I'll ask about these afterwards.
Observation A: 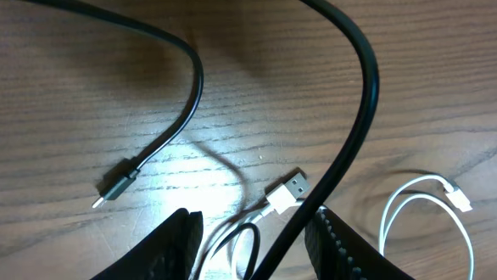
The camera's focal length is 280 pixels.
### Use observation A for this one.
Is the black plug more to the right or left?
left

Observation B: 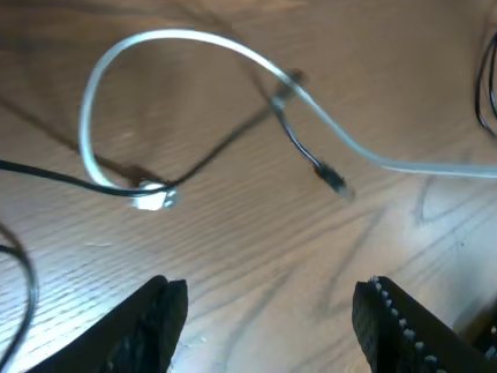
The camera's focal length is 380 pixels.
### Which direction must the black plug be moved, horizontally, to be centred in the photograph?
left

